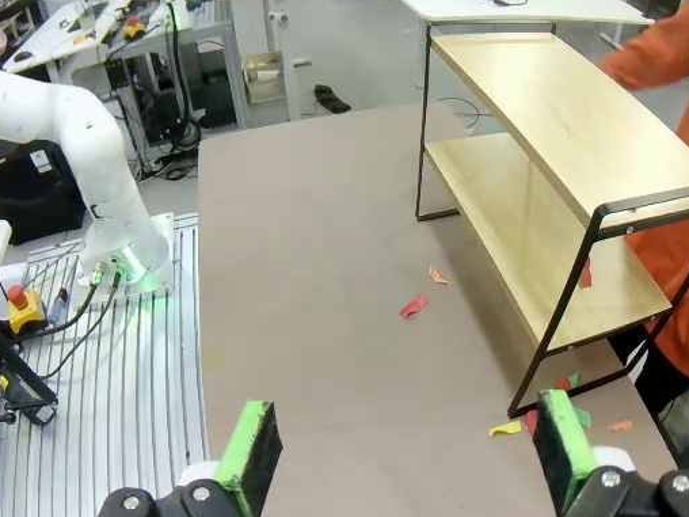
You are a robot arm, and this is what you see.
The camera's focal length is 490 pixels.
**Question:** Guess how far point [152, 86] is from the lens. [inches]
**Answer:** 99.0 in.

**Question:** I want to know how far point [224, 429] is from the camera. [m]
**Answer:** 0.617 m.

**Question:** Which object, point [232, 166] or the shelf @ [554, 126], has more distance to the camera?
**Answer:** Point [232, 166].

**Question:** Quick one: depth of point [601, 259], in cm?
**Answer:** 56.6 cm.

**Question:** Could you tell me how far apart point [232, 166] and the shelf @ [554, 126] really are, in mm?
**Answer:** 718 mm.

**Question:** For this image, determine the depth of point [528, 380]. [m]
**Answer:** 0.523 m.

